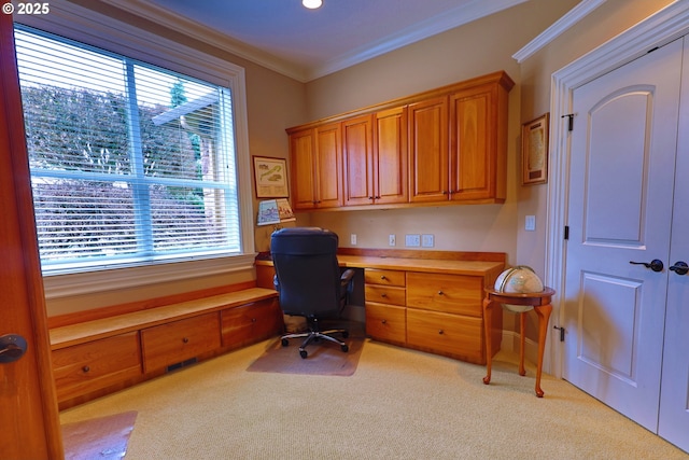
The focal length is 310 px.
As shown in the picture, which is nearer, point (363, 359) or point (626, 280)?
point (626, 280)

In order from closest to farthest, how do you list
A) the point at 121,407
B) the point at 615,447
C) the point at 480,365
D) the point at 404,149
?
the point at 615,447
the point at 121,407
the point at 480,365
the point at 404,149

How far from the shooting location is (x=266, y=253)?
11.5 feet

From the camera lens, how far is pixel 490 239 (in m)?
2.82

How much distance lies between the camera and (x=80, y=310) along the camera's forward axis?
2.33 metres

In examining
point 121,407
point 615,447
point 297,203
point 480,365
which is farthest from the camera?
point 297,203

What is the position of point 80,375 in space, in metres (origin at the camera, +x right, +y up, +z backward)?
(-1.75, -0.96, -2.05)

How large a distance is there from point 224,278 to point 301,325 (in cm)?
95

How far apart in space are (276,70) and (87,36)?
1.76 meters

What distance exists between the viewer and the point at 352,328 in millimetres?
3438

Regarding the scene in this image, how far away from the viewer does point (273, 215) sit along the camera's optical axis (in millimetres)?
3473

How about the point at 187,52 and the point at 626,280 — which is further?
the point at 187,52

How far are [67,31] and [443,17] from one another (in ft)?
9.86

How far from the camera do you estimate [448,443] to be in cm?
166

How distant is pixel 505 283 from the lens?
2.11 metres

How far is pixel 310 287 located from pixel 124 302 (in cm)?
152

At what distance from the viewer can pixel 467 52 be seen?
2.82 m

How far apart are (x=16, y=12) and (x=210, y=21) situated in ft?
4.27

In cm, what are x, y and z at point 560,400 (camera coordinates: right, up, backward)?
(139, -110, -200)

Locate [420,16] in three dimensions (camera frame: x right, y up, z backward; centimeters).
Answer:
(70, 195, -283)

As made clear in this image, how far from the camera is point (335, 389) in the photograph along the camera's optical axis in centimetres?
220

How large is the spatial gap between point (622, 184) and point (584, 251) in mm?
479

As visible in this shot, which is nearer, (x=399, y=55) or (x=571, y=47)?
(x=571, y=47)
